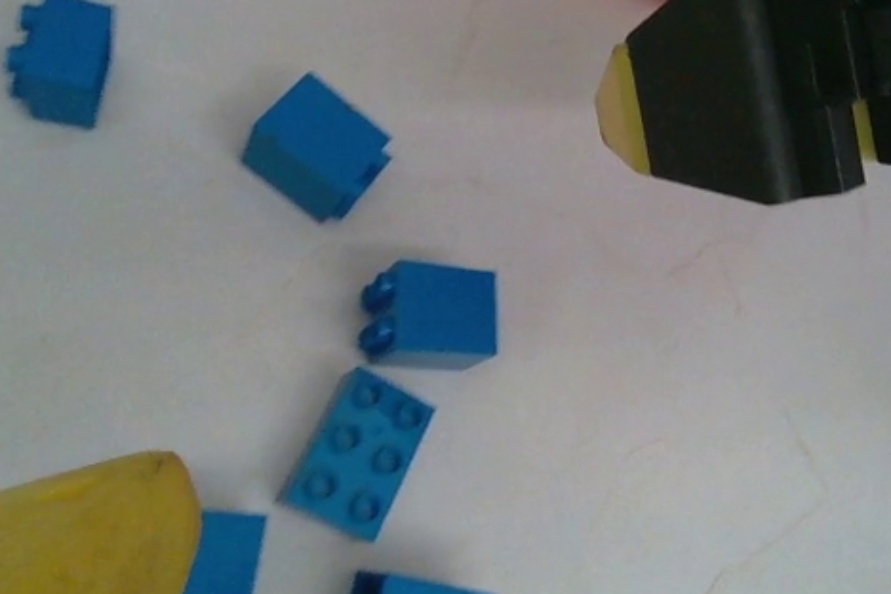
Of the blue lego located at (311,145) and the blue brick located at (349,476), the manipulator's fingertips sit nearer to the blue brick.
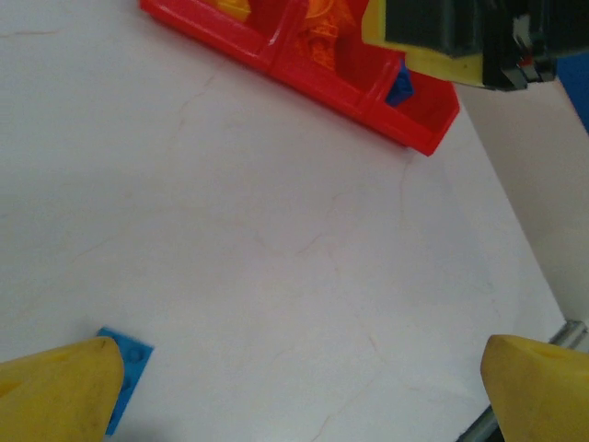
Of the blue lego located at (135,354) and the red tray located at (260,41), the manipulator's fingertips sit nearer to the blue lego.
